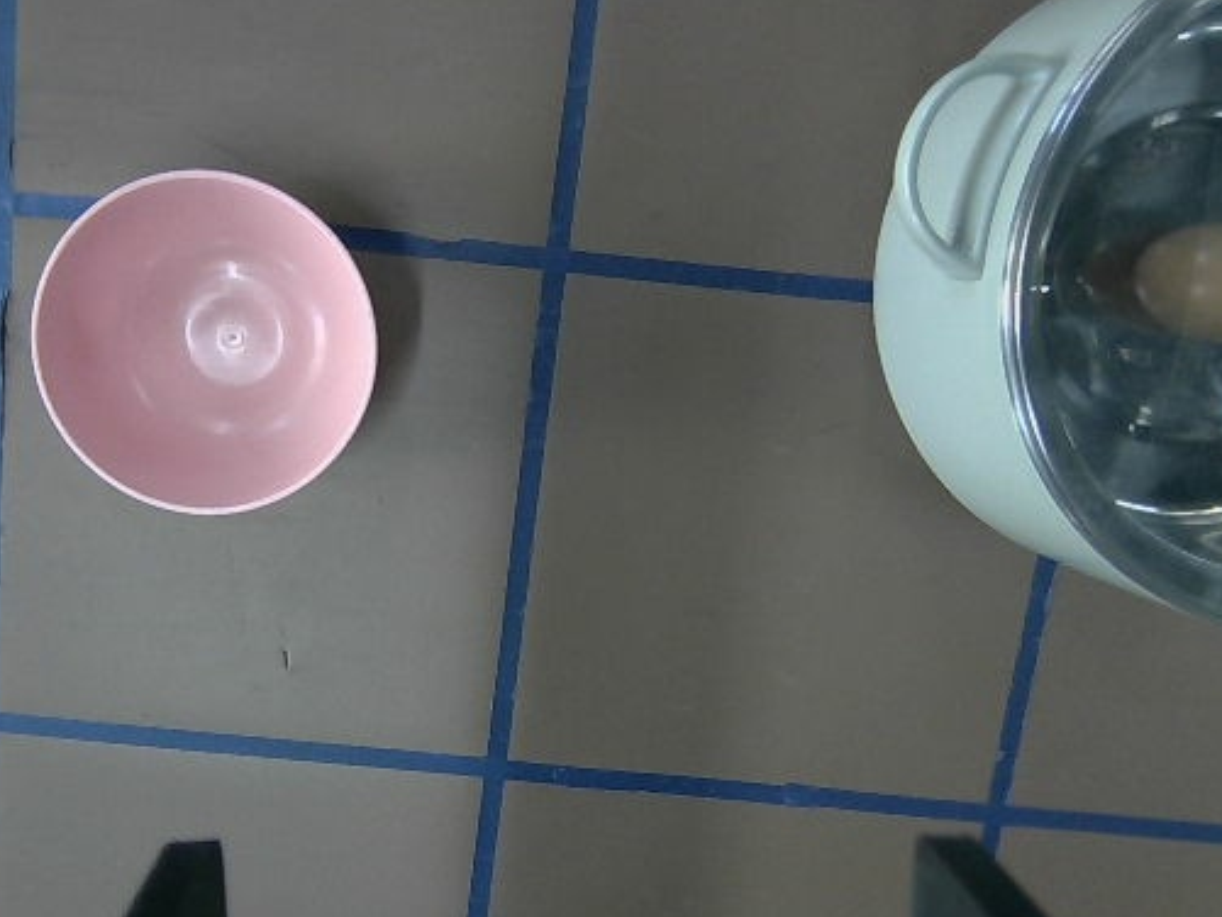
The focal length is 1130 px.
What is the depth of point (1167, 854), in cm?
54.0
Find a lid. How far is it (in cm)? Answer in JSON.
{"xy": [1128, 315], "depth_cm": 44.5}
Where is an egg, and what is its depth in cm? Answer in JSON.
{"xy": [1191, 271], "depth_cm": 42.6}
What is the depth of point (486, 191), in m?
0.48
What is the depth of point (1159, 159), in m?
0.44
